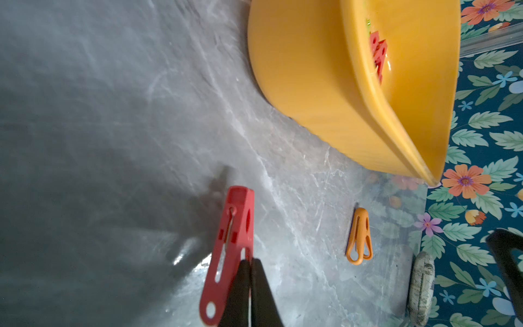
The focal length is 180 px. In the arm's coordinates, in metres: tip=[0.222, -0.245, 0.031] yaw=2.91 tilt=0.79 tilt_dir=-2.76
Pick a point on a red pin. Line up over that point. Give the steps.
Red pin: at (235, 243)
Where the gripper would land: (231, 251)
Error right in the image ≈ -0.014 m (as if seen from straight overhead; perspective puts the point's pixel right of the landing spot)
Error up in the image ≈ 0.018 m
Image right, in the arm's axes = (cos(yaw), sin(yaw)) = (cos(2.91), sin(2.91)) = (-0.973, 0.230)
Image up, in the arm's axes = (-sin(yaw), cos(yaw)) = (-0.230, -0.973)
Move = error right × image right + error up × image up = -0.014 × (-0.973, 0.230) + 0.018 × (-0.230, -0.973) = (0.009, -0.021) m
Goal = tip + move = (0.222, -0.245) + (0.009, -0.021) = (0.231, -0.266) m
Distance to move = √(0.009² + (-0.021)²) = 0.023 m
Lined up to begin with (within 0.02 m)? 0.023 ≥ 0.02, so no
